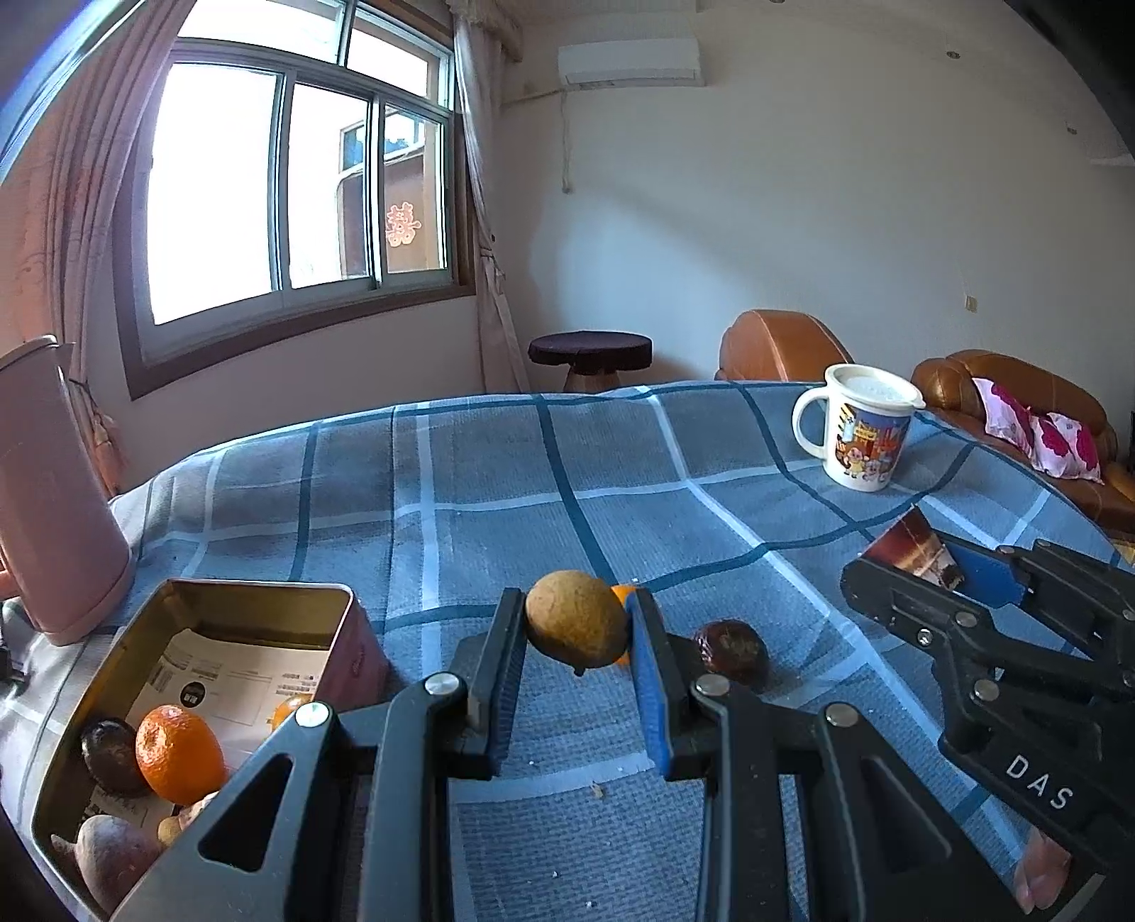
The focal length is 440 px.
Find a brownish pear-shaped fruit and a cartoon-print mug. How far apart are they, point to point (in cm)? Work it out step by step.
Brownish pear-shaped fruit: pixel (577, 622), depth ~ 10.4 cm
Cartoon-print mug: pixel (872, 405), depth ~ 29.3 cm
Offset in the image plane ~ 26.7 cm
Depth offset = 29.3 - 10.4 = 18.9 cm
Distance = sqrt(offset in the image plane**2 + depth offset**2) = sqrt(26.7**2 + 18.9**2) = 32.7 cm
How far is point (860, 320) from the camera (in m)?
1.973
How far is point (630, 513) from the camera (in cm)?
31.2
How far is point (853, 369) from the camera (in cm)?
35.4
